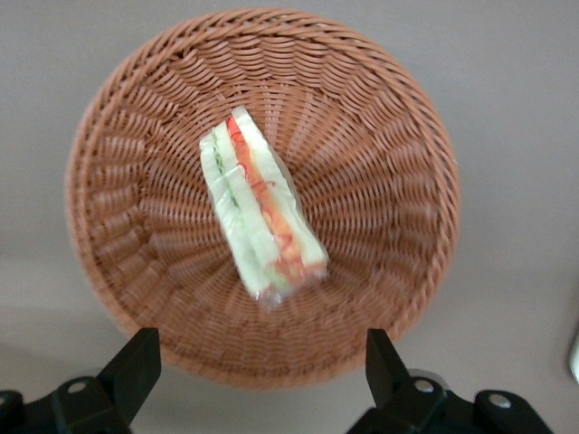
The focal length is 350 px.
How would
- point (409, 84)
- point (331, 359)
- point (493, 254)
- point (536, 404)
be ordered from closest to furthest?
point (409, 84), point (331, 359), point (493, 254), point (536, 404)

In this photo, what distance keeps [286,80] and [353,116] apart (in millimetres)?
59

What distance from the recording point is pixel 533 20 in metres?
0.269

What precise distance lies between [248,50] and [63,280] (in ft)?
0.912

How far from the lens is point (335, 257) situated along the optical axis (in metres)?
0.314

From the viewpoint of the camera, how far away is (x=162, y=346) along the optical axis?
0.956 ft

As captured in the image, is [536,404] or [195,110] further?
[536,404]

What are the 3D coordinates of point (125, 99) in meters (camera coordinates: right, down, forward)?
(-0.117, -0.086, 0.244)

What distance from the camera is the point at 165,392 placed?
375 millimetres

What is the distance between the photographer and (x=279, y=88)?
10.80 inches

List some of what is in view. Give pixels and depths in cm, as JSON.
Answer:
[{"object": "sandwich", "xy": [261, 213], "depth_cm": 21.3}, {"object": "basket", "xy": [389, 180], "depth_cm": 29.1}]

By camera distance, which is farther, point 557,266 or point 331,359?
point 557,266

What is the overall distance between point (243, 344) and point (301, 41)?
0.835 ft

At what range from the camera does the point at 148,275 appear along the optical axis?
30.8 centimetres

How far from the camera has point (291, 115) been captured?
28.2 centimetres

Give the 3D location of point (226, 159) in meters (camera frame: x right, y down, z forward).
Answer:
(-0.044, -0.042, 0.237)

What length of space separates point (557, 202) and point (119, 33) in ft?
1.301

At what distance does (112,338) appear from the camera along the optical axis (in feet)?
1.171
